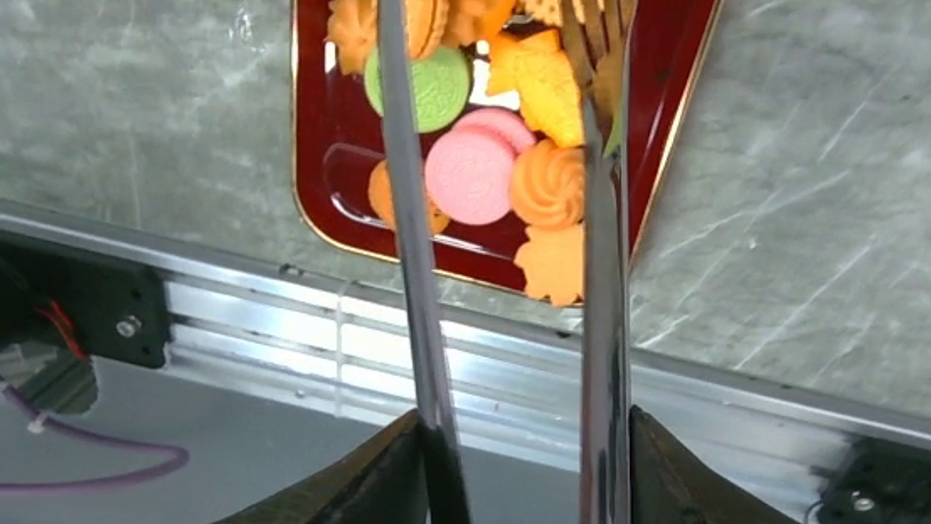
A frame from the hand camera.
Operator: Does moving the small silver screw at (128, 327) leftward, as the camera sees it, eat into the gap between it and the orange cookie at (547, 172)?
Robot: no
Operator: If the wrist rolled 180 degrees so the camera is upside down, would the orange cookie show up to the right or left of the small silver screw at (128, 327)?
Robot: left
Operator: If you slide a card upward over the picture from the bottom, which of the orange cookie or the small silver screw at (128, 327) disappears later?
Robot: the orange cookie
